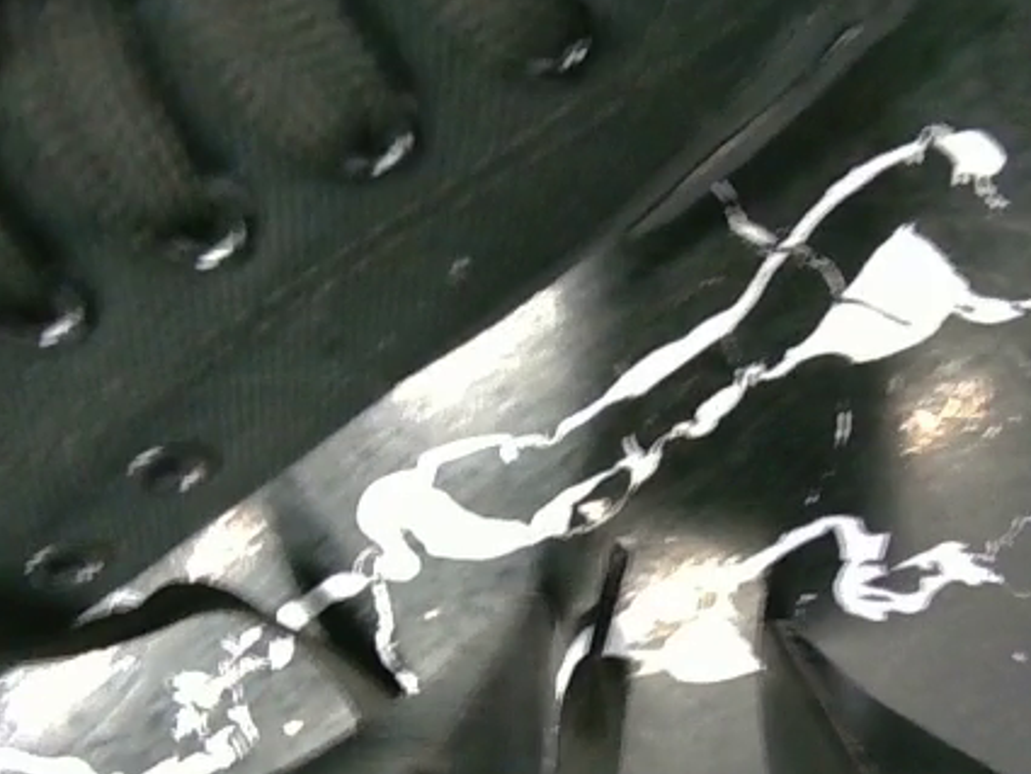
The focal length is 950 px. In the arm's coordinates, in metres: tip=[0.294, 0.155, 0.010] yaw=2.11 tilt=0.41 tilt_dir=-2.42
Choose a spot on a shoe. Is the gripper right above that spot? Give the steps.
Shoe: at (209, 175)
Where the gripper would land: (650, 625)
Gap right in the picture ~ -0.028 m
Gap up in the picture ~ 0.076 m
Picture right, in the arm's axes = (cos(yaw), sin(yaw)) = (cos(2.11), sin(2.11)) = (-0.513, 0.858)
Picture up, in the arm's axes = (-sin(yaw), cos(yaw)) = (-0.858, -0.513)
Move = gap right * picture right + gap up * picture up = -0.028 * (-0.513, 0.858) + 0.076 * (-0.858, -0.513) = (-0.051, -0.063) m
Goal = tip + move = (0.294, 0.155) + (-0.051, -0.063) = (0.243, 0.092) m
Distance to move = sqrt((-0.051)**2 + (-0.063)**2) = 0.081 m
Lined up (within 0.02 m)? 0.081 >= 0.02, so no
